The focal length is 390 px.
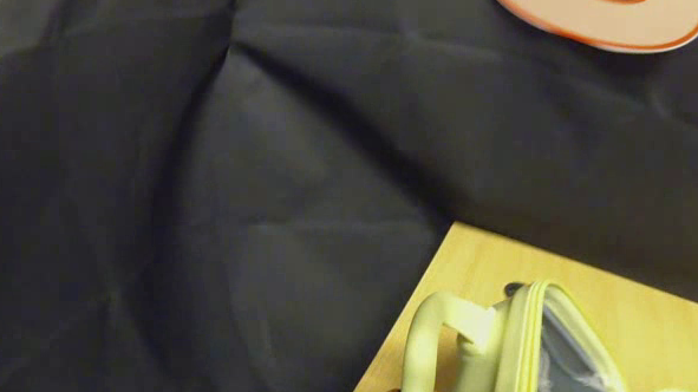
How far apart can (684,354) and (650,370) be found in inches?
4.15

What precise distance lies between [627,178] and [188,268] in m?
0.753

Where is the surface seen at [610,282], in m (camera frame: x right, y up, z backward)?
(0.447, -0.161, -0.521)

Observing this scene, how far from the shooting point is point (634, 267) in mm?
496

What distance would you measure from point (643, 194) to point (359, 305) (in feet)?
1.834

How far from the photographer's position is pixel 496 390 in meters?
0.148

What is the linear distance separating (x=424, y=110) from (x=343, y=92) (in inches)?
5.53

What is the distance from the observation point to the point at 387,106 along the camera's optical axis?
0.593m

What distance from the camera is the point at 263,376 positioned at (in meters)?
0.746

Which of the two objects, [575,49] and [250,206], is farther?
[250,206]

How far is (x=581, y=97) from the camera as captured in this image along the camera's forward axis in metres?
0.450

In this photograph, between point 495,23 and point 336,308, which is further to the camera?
point 336,308

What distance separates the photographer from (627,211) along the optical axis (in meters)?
0.471

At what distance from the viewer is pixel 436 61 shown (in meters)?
0.521

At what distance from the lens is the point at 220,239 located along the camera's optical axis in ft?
2.191

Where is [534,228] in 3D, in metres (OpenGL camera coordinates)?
(0.315, -0.058, -0.586)

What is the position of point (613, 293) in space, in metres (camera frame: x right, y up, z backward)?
(0.442, -0.178, -0.501)

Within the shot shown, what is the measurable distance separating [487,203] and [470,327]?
468mm

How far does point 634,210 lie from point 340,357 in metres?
0.645

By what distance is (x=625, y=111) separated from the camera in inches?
16.58

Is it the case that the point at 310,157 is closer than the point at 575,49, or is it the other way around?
the point at 575,49
